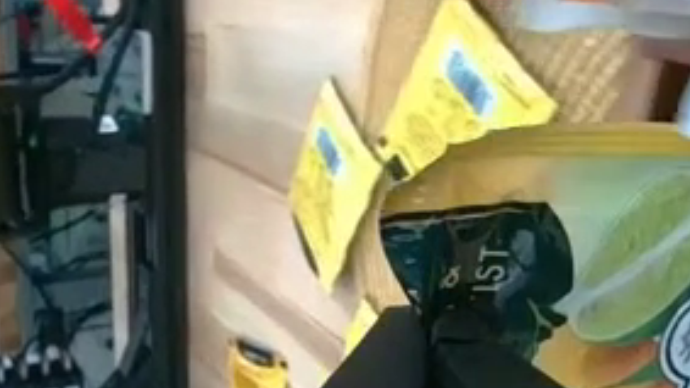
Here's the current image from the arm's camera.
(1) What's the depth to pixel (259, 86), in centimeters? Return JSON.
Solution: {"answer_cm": 40.9}
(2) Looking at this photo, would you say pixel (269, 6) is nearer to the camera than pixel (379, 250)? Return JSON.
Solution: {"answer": false}
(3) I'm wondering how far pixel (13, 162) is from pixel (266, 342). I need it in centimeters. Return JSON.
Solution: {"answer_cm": 18.2}
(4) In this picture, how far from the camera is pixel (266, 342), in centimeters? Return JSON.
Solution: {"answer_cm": 42.9}
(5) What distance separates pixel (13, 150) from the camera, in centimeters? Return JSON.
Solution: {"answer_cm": 46.2}
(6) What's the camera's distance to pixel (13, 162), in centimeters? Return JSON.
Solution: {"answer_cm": 46.2}
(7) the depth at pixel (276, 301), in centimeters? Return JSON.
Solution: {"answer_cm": 41.3}
